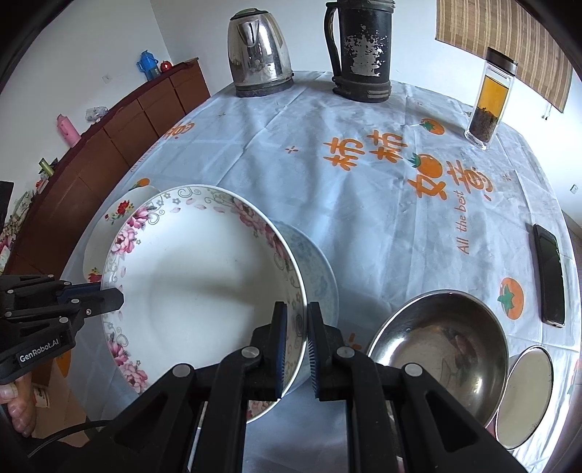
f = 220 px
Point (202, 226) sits 6.4 inches from the camera.
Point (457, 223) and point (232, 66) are 23.5 inches apart.
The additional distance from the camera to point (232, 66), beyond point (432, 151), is 4.7 inches.
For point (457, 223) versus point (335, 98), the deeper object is point (335, 98).
